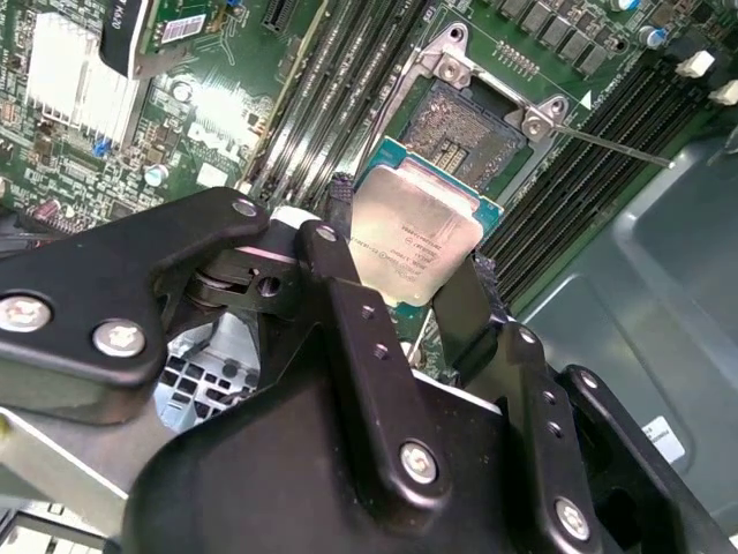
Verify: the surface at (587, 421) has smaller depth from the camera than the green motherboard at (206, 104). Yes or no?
Yes
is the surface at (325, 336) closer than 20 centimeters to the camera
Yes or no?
Yes
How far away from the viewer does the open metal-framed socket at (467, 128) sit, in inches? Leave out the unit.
8.2
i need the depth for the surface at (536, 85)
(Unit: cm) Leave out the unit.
19.9
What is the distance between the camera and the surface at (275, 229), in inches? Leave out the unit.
4.4
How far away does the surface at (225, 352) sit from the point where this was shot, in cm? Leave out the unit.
31.3
